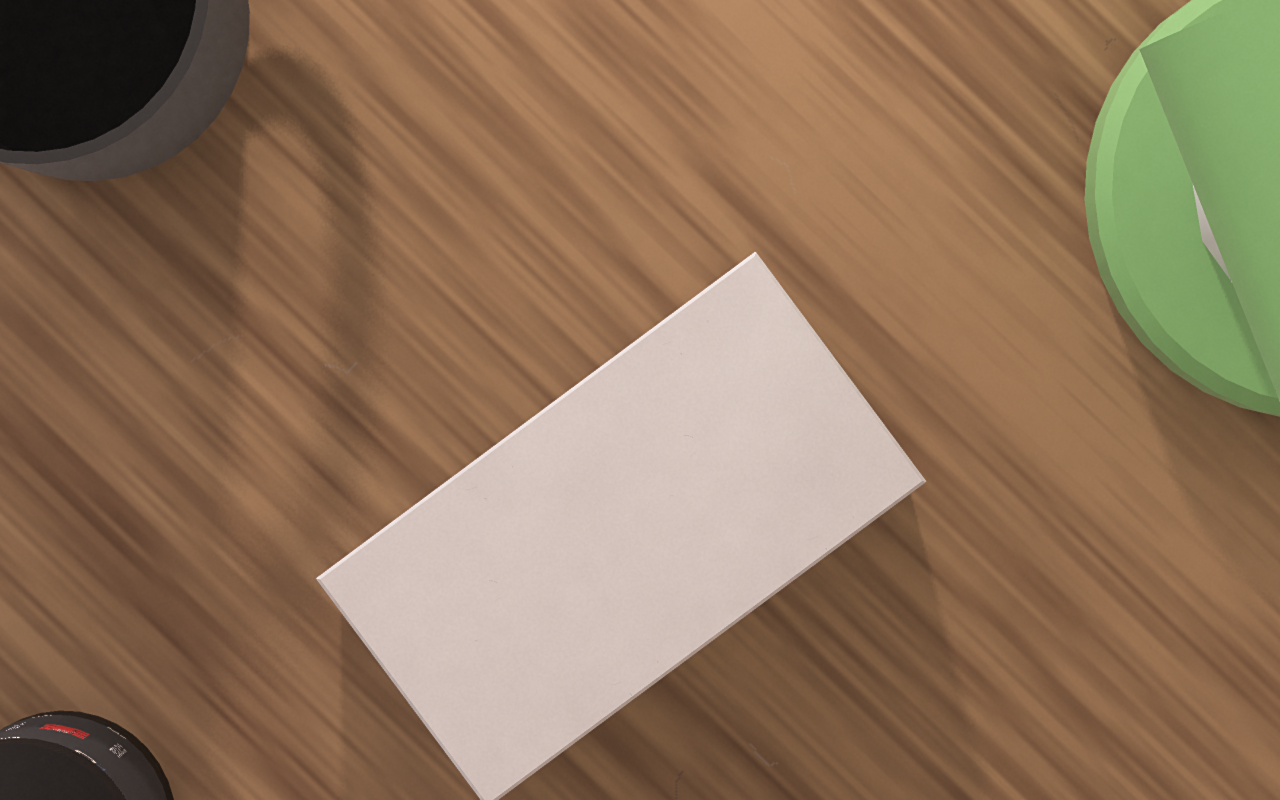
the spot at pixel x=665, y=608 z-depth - 1115 mm.
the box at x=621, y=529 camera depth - 1115 mm.
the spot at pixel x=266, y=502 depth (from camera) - 1206 mm.
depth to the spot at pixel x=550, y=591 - 1115 mm.
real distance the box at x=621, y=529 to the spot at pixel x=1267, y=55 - 205 mm.
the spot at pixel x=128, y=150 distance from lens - 1127 mm.
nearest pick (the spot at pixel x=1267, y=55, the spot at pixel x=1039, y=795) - The spot at pixel x=1267, y=55.
